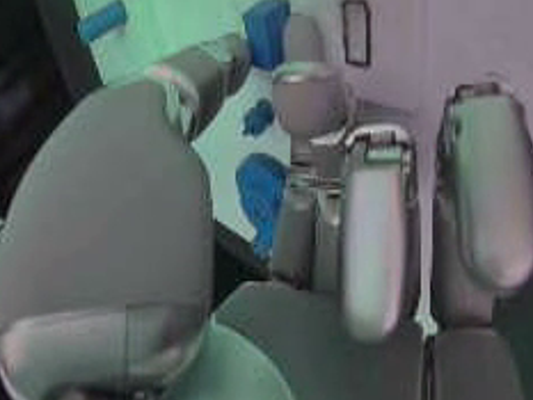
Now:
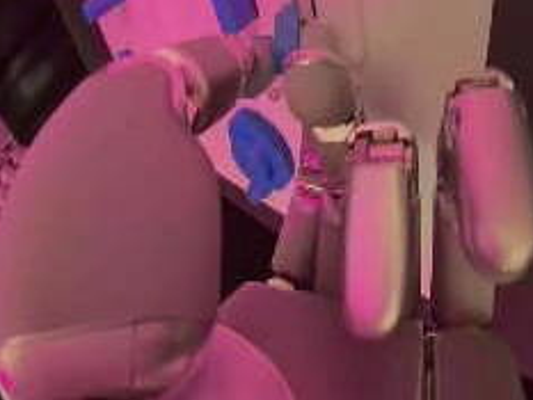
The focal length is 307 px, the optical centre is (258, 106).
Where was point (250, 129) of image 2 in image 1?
[260, 174]
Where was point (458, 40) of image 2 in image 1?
[524, 89]
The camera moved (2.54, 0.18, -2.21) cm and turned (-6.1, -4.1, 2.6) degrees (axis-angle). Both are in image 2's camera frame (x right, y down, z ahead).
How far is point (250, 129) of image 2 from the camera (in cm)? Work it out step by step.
Match in image 1: (260, 174)
Lens distortion: too large to triangulate
Estimated depth ≈ 22.0 cm
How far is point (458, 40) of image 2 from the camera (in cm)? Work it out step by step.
Match in image 1: (524, 89)
Lens distortion: too large to triangulate
Estimated depth ≈ 9.9 cm
